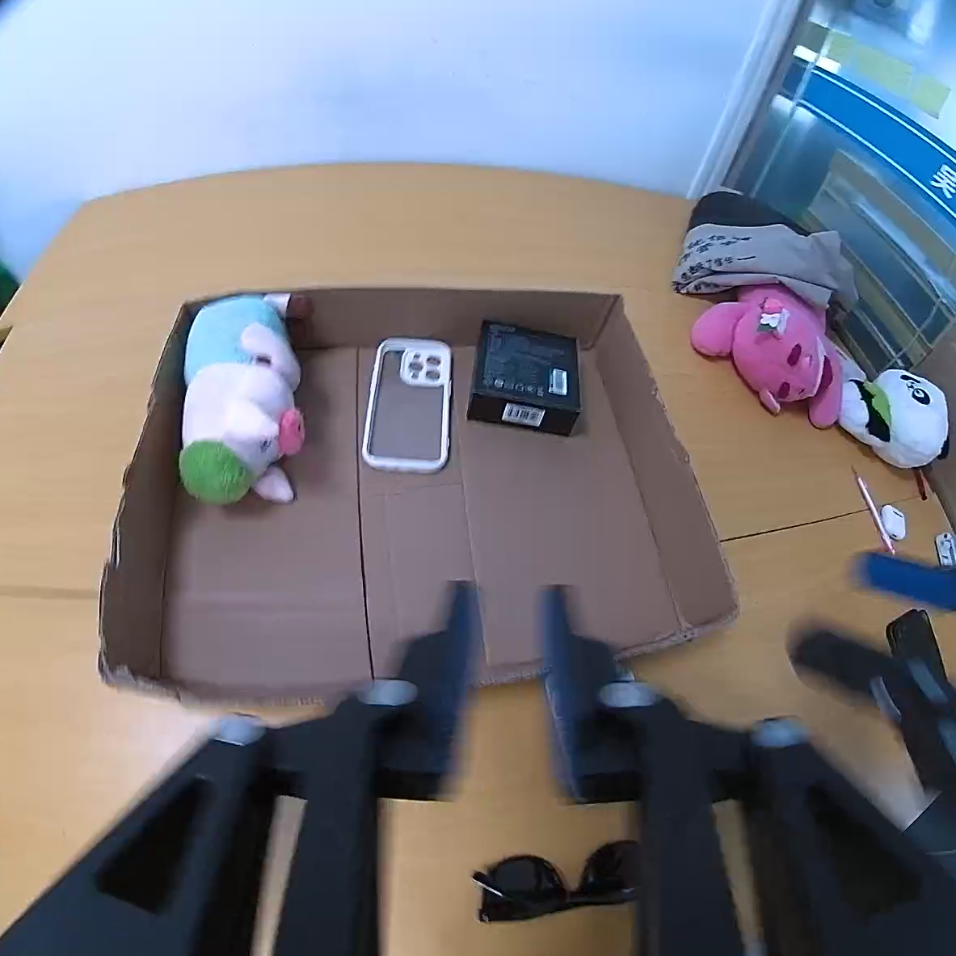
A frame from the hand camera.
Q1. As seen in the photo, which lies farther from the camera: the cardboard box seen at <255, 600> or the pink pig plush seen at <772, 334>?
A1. The pink pig plush.

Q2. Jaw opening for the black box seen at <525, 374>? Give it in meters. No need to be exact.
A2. 0.10 meters.

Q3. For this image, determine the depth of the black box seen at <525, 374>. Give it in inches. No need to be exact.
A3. 18 inches.

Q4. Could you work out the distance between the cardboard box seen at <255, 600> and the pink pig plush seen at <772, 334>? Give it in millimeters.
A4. 583 millimeters.

